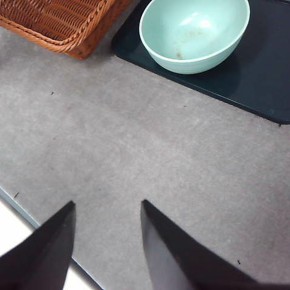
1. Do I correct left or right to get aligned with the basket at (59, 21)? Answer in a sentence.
In the photo, the basket at (59, 21) is found to the left of the gripper.
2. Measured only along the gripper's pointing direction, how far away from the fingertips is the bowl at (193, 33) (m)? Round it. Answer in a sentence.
The forward distance from the fingertips along the tool axis to the bowl at (193, 33) is 0.29 m.
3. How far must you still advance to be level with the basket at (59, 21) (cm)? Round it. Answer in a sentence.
Measured along the approach axis, the fingertips are short of the basket at (59, 21) by 40 cm.
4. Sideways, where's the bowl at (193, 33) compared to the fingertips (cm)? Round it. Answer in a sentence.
In the left-right direction, the bowl at (193, 33) is displaced from the claw by 12 cm to the right.
